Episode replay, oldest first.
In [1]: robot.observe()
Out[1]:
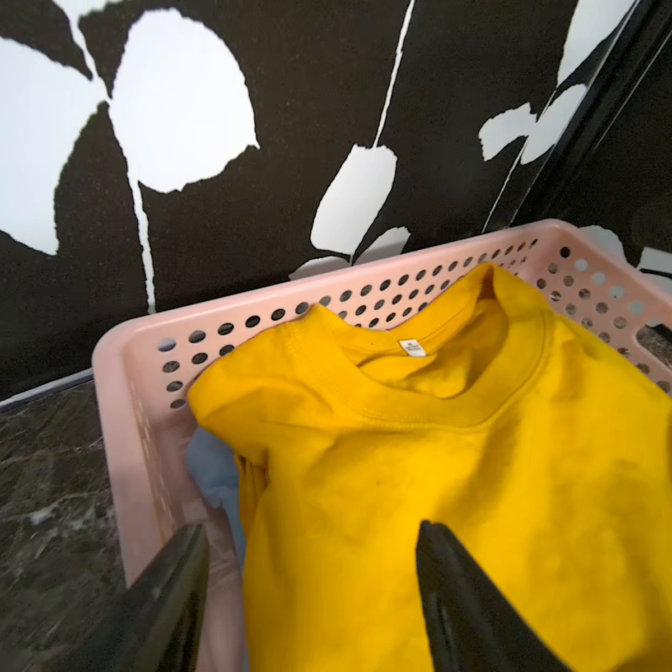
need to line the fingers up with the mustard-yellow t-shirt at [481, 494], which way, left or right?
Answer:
Right.
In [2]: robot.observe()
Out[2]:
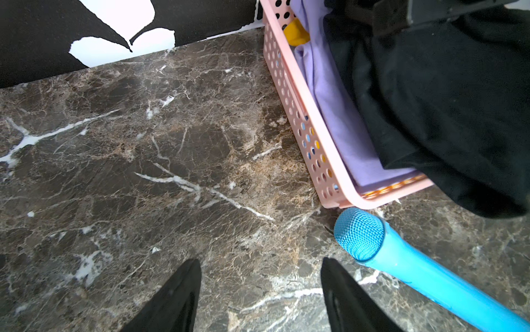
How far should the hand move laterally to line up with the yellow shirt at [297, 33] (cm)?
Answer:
5.1 centimetres to the right.
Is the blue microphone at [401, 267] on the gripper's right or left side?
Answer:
Right.
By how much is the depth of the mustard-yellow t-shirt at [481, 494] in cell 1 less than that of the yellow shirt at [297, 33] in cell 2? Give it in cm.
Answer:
7.8 centimetres.
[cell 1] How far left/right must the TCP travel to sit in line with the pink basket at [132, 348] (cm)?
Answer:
8.2 centimetres to the left.
